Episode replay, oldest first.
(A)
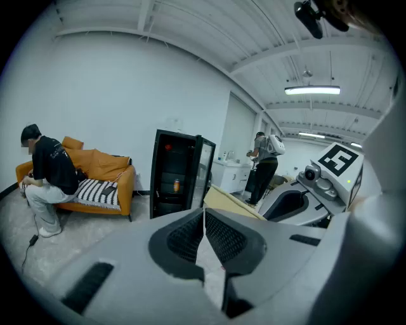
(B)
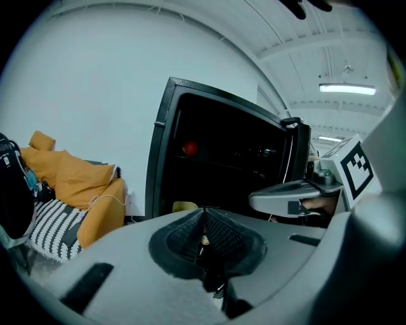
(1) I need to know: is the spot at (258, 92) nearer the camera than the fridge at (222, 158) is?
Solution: no
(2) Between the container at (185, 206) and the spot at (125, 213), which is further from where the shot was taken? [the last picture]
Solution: the spot at (125, 213)
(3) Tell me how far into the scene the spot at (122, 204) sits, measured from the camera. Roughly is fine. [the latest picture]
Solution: ~2 ft
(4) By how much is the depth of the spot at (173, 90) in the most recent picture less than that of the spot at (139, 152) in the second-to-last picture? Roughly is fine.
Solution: 4 ft
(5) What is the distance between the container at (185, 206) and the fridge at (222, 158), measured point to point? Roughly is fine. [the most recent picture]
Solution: ~1 ft
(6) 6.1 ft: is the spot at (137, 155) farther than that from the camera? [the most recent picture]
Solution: no
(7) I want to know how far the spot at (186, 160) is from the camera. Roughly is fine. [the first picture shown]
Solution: ~4 ft
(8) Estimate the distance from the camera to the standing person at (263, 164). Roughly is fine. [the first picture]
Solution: ~6 ft
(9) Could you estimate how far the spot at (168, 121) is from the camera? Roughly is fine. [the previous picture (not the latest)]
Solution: ~5 ft
